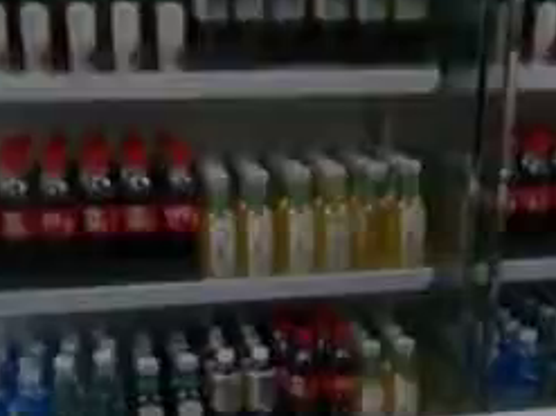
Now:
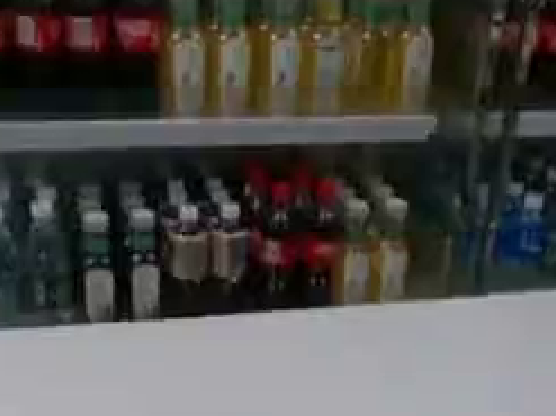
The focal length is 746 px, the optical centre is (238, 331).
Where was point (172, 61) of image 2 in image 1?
[209, 236]
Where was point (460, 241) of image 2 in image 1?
[463, 371]
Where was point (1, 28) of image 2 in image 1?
[74, 217]
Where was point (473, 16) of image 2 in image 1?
[456, 188]
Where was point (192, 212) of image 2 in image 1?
[229, 355]
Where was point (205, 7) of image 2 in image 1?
[235, 193]
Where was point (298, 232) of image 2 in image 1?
[319, 369]
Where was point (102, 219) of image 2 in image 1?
[153, 363]
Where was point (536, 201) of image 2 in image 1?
[531, 334]
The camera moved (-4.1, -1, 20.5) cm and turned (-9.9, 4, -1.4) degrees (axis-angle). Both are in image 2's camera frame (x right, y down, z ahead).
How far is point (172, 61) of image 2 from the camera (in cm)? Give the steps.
Same point in image 1: (209, 236)
Lens distortion: small
With the camera's turn undone = (209, 236) rotated by (9.9, -4, 1.4) degrees = (158, 98)
Disparity in y = 98 - 61 = 37 px
Pixels from centre = 98 - 331 = -233 px
Depth = (focal length * move down - pixels from centre * move ahead) / disparity = (746 * (-1) - (-233) * 20.5) / 37 = (-746 - (-4776.5)) / 37 = 4030.5 / 37 = 108.9 cm
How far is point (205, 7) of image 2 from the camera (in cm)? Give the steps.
Same point in image 1: (235, 193)
Lens distortion: small
With the camera's turn undone = (235, 193) rotated by (9.9, -4, 1.4) degrees = (186, 53)
Disparity in y = 53 - 7 = 46 px
Pixels from centre = 53 - 331 = -278 px
Depth = (focal length * move down - pixels from centre * move ahead) / disparity = (746 * (-1) - (-278) * 20.5) / 46 = (-746 - (-5699)) / 46 = 4953 / 46 = 107.7 cm
